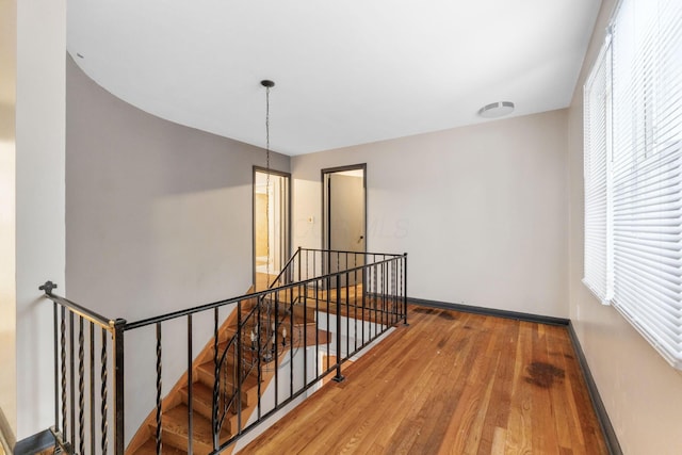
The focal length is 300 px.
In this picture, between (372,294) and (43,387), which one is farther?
(372,294)

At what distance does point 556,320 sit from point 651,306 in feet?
8.84

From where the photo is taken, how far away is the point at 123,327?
3.56ft

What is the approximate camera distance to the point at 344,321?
4.16 metres

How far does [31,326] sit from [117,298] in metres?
1.87

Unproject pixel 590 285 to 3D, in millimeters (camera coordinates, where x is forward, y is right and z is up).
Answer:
(2215, 1853, -427)

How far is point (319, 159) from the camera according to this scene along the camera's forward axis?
5.35 meters

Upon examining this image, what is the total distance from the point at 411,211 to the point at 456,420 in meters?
2.93

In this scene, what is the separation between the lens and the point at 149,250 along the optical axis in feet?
11.7

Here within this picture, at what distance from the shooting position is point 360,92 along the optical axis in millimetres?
2996

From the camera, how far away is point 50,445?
1520mm

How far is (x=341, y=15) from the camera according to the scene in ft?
6.26

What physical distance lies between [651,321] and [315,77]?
2707 millimetres

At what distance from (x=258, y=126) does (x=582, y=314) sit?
411 cm

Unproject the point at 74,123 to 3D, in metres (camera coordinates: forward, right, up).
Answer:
(2.71, -2.42, 0.95)

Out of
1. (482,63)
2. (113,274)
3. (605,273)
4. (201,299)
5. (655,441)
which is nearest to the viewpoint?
(655,441)

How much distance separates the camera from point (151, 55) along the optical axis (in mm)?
2359

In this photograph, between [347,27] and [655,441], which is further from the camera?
[347,27]

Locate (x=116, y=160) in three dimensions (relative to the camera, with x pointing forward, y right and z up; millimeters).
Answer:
(3221, -2418, 724)

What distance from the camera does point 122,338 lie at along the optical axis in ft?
3.55

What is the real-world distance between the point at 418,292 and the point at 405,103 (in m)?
2.57

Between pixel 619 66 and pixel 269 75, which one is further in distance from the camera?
pixel 269 75

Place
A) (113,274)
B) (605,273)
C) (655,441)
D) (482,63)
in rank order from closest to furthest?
1. (655,441)
2. (605,273)
3. (482,63)
4. (113,274)
